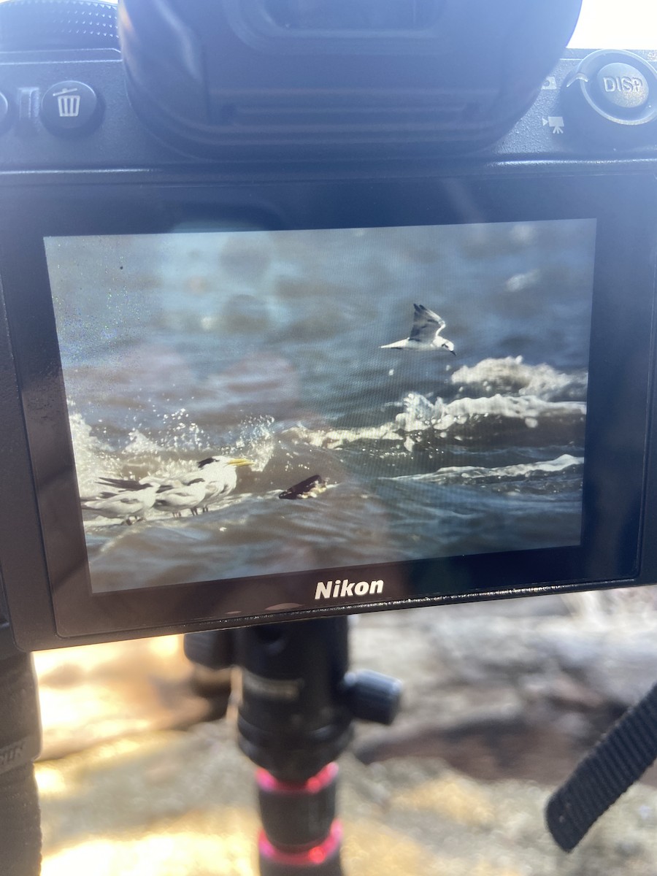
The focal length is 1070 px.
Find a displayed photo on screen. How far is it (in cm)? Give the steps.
Pixel: (321, 394)
Edges: (71, 412), (584, 377)
Size in the image = sqrt((584 - 71)^2 + (412 - 377)^2) = 514 px
Physical size: about 6.7 cm
Distance from the camera = focal length * physical size / size in the image = 1070 * 6.7 / 514 = 13.9 cm
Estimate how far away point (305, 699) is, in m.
0.160
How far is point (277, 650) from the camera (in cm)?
15.8
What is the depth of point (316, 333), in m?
0.137
